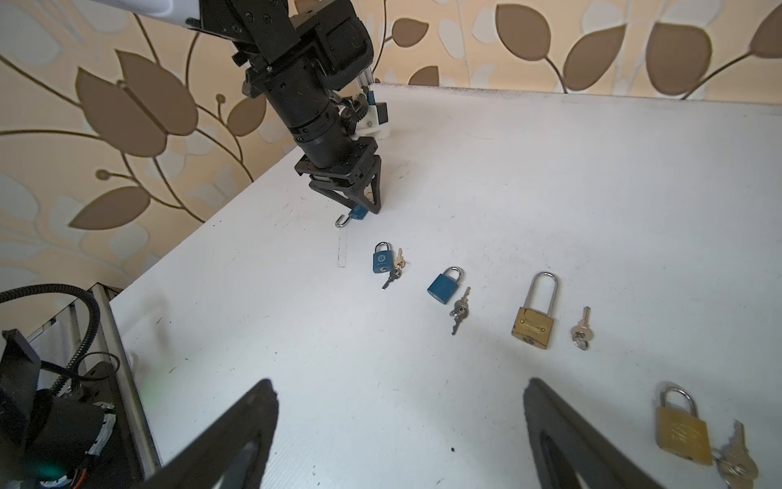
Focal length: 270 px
Does the blue padlock located at column 382, row 256 lie closer than 61 cm to the tips of the claw? Answer yes or no.
yes
